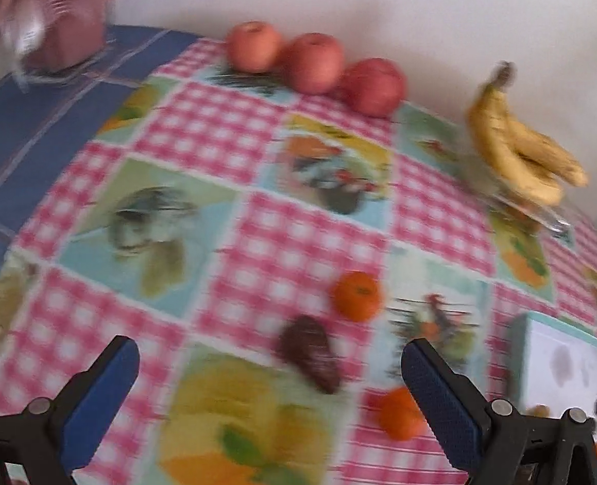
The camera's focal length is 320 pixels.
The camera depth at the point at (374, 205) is 28 cm.
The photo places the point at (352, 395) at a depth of 20 cm.
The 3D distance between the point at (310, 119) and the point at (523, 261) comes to 29 cm.
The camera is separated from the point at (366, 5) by 32 cm.
